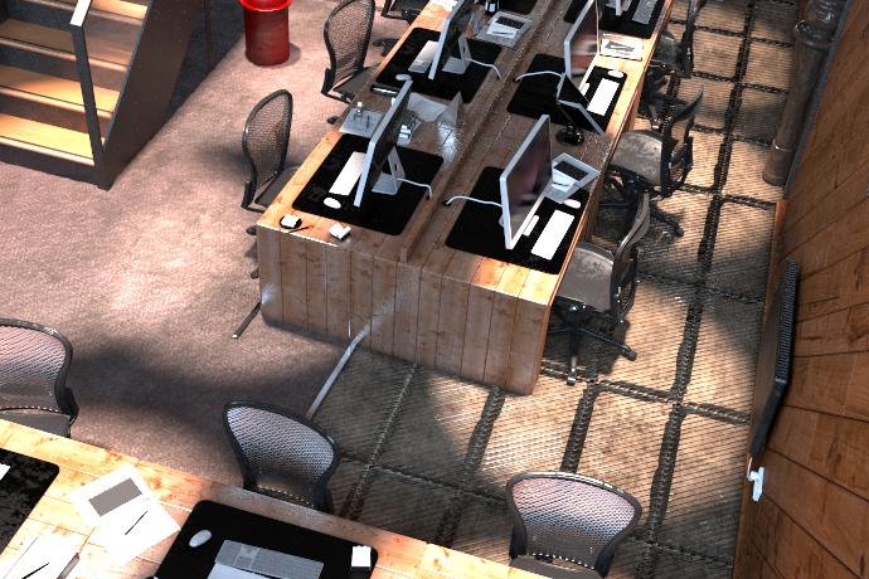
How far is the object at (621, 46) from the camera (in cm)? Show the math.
Opposite edges: (599, 43), (643, 50)
Actual size ≈ 32.3 cm
Size in pixels = √((643 - 599)² + (50 - 43)²) = 45 px
Focal length ≈ 1120 px
Depth = focal length × actual size / size in pixels = 1120 × 32.3 / 45 = 803.9 cm
